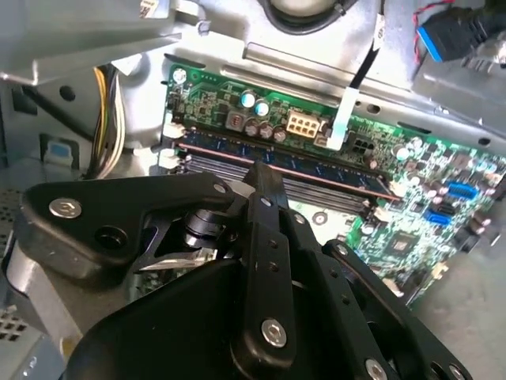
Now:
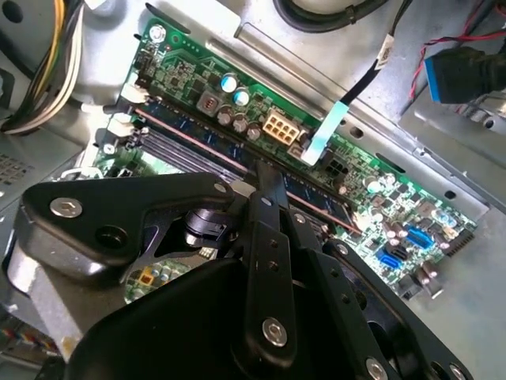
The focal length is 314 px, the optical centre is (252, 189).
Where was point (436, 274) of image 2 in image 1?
[489, 221]
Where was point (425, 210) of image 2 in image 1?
[461, 162]
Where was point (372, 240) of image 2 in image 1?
[416, 203]
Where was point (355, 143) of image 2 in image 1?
[374, 119]
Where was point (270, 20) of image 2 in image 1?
[270, 34]
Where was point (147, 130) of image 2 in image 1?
[190, 157]
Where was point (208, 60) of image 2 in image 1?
[225, 85]
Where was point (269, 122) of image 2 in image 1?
[290, 122]
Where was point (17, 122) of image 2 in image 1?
[90, 178]
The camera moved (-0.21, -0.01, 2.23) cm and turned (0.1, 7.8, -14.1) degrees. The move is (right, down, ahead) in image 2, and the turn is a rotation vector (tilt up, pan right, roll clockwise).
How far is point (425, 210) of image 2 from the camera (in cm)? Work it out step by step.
Same point in image 1: (461, 162)
Lens distortion: small
Without the rotation = (461, 162) rotated by (-0.1, -7.8, 14.1) degrees = (405, 207)
Disparity in x = 405 − 425 = -20 px
Pixels from centre = 405 − 252 = 153 px
Depth = (focal length × move right − pixels from centre × move ahead) / disparity = (314 × (-0.21) − 153 × 2.23) / (-20) = (-65.94 − 341.19) / (-20) = -407.13 / (-20) = 20.4 cm
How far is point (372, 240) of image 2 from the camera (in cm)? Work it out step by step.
Same point in image 1: (416, 203)
Lens distortion: small
Without the rotation = (416, 203) rotated by (-0.1, -7.8, 14.1) degrees = (358, 235)
Disparity in x = 358 − 372 = -14 px
Pixels from centre = 358 − 252 = 106 px
Depth = (focal length × move right − pixels from centre × move ahead) / disparity = (314 × (-0.21) − 106 × 2.23) / (-14) = (-65.94 − 236.38) / (-14) = -302.32 / (-14) = 21.6 cm
